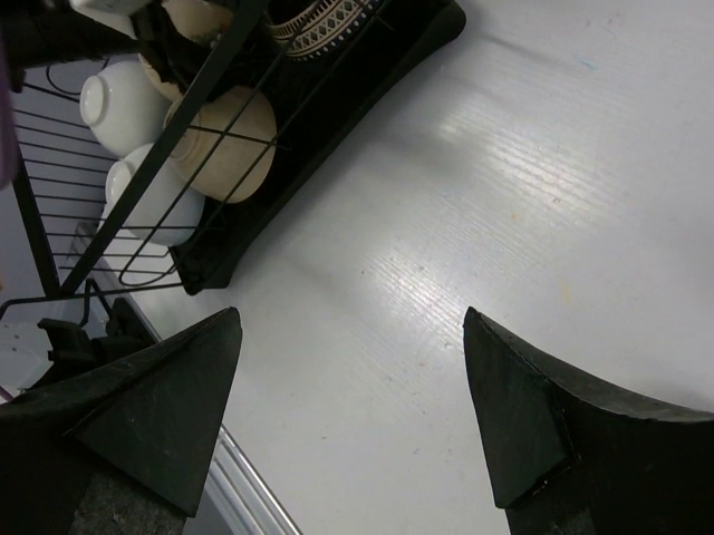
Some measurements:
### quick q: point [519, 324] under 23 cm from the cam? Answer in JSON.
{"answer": false}

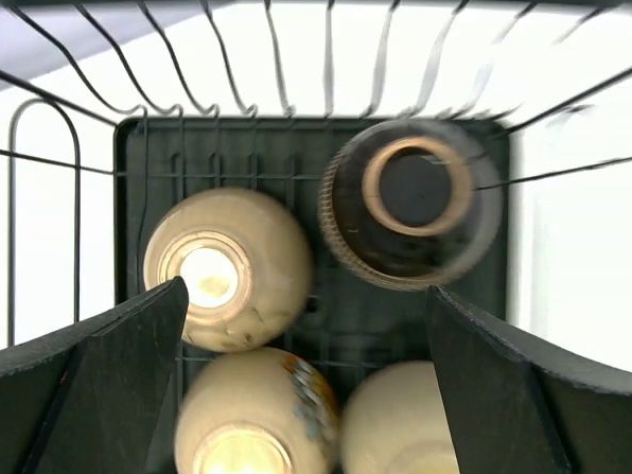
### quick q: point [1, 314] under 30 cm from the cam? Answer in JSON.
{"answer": false}

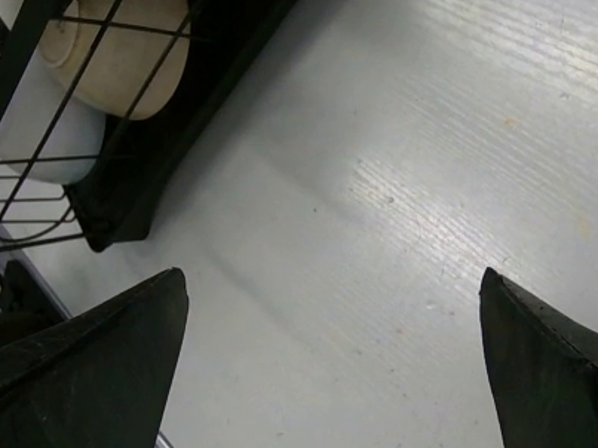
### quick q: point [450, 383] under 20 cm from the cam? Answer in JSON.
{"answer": false}

